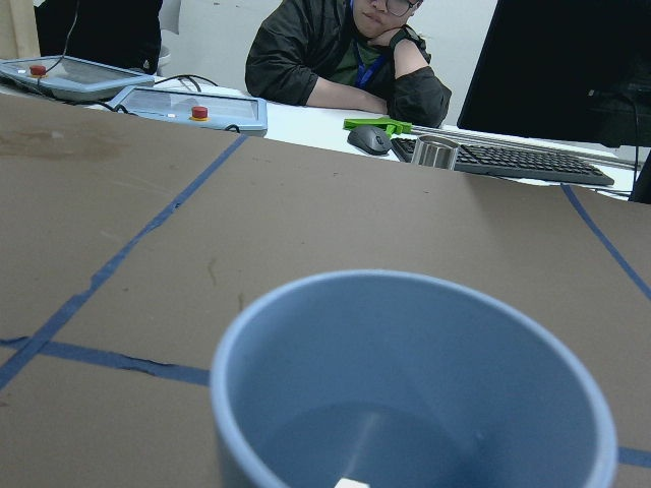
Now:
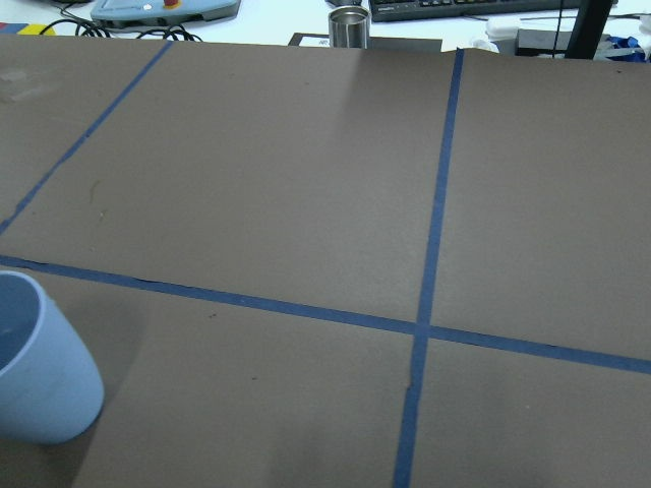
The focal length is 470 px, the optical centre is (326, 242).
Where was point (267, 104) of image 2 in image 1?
[393, 203]
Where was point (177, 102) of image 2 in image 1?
[282, 188]
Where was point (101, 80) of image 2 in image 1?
[171, 156]
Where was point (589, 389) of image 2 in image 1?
out of view
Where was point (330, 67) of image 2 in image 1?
[440, 181]
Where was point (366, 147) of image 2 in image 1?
[542, 257]
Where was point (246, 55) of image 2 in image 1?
[339, 159]
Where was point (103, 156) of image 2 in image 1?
[209, 230]
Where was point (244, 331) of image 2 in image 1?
out of view
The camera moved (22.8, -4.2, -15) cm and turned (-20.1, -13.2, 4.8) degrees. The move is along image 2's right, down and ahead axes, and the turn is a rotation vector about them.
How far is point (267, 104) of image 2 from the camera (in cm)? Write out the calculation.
Match in image 1: (393, 203)
Lens distortion: small
Without the rotation = (393, 203) rotated by (20.1, 13.2, -4.8) degrees = (512, 3)
Disparity in x = 512 - 267 = 245 px
Pixels from centre = 512 - 326 = 186 px
Depth = (focal length × move right - pixels from centre × move ahead) / disparity = (470 × 22.8 - 186 × (-15)) / 245 = (10716 - (-2790)) / 245 = 13506 / 245 = 55.1 cm
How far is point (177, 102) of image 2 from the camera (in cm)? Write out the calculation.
Match in image 1: (282, 188)
Lens distortion: small
Without the rotation = (282, 188) rotated by (20.1, 13.2, -4.8) degrees = (381, 5)
Disparity in x = 381 - 177 = 204 px
Pixels from centre = 381 - 326 = 55 px
Depth = (focal length × move right - pixels from centre × move ahead) / disparity = (470 × 22.8 - 55 × (-15)) / 204 = (10716 - (-825)) / 204 = 11541 / 204 = 56.6 cm
